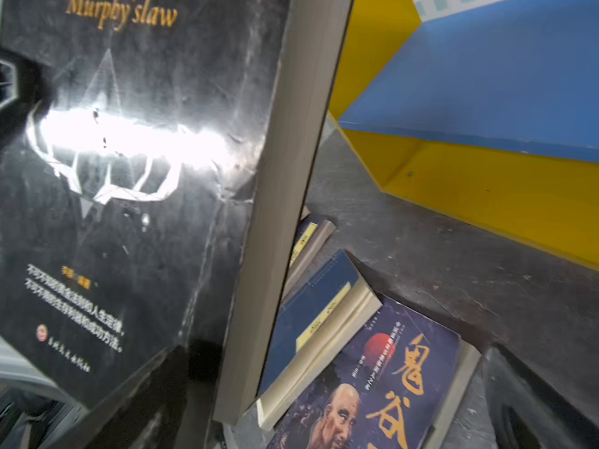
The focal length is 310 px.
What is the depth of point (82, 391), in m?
0.117
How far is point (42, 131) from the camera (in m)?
0.125
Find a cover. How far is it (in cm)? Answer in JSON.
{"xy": [356, 425], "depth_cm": 28.5}
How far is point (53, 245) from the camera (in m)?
0.123
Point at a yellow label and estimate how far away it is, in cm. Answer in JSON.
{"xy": [319, 320], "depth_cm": 36.4}
